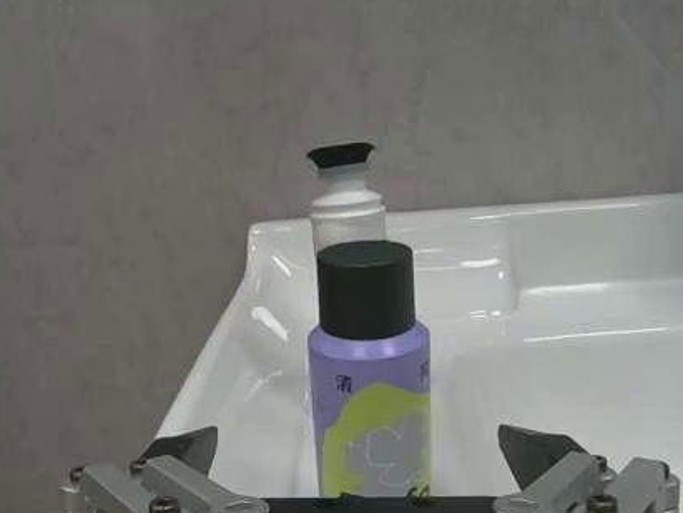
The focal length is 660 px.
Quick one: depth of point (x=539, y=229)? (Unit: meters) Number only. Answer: 0.526
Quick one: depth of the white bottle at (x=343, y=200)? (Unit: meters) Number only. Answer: 0.341
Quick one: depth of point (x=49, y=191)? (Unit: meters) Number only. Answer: 0.562
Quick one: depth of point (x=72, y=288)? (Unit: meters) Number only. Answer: 0.584
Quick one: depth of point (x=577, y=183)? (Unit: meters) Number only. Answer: 0.549
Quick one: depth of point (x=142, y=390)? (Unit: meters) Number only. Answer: 0.610
